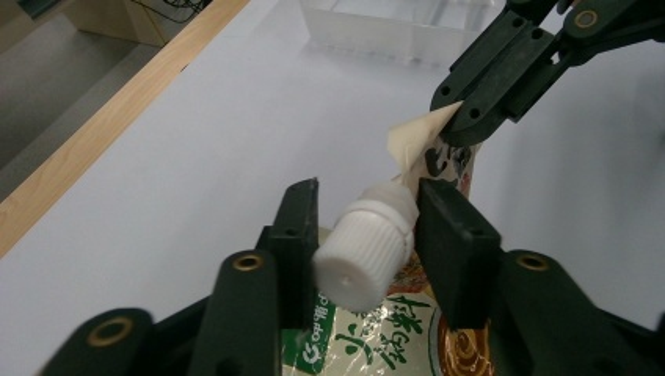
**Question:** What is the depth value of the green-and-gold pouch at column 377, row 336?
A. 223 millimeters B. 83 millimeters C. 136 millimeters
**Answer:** A. 223 millimeters

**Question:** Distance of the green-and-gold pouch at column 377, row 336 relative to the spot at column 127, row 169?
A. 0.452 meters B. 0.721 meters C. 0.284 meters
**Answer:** C. 0.284 meters

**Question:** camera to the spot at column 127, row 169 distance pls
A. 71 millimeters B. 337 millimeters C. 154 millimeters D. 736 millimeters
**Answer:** B. 337 millimeters

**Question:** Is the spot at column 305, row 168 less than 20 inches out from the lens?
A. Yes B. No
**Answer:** A. Yes

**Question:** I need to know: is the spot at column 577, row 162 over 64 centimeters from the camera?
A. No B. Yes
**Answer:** A. No

